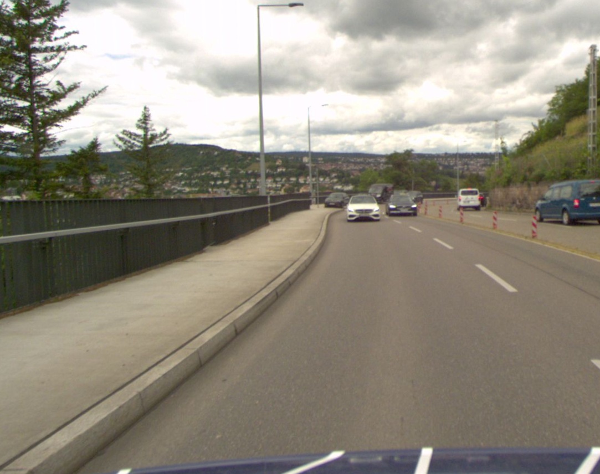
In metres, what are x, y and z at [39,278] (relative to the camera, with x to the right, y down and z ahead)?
(-3.07, 0.48, 7.42)

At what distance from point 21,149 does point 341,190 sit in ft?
142

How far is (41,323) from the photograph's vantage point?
23.1ft

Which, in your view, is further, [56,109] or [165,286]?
[56,109]

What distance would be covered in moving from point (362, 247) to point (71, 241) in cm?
912

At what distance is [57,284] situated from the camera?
781 centimetres

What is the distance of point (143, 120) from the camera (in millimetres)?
25943

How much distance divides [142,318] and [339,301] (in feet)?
8.88

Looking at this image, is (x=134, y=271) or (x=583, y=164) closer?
(x=134, y=271)

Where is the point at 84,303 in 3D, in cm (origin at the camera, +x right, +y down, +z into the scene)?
(-278, 88, 807)

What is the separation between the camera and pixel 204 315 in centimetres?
707

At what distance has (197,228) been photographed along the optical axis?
42.4 feet

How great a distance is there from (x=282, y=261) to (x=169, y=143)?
50.6 ft

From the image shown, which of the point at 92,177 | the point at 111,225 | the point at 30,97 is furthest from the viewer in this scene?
the point at 92,177

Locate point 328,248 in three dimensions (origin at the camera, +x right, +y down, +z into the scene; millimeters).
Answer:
(1055, 339, 15673)

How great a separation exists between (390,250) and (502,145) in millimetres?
31016

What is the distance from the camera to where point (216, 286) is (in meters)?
9.11

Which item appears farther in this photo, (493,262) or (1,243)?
(493,262)

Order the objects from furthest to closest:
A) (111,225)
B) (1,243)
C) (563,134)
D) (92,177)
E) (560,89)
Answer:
(560,89)
(563,134)
(92,177)
(111,225)
(1,243)

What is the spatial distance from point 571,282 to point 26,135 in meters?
19.1

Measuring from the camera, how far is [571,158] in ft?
80.7

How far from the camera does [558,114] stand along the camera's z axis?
4565 centimetres

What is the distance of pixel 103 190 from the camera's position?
25.0m
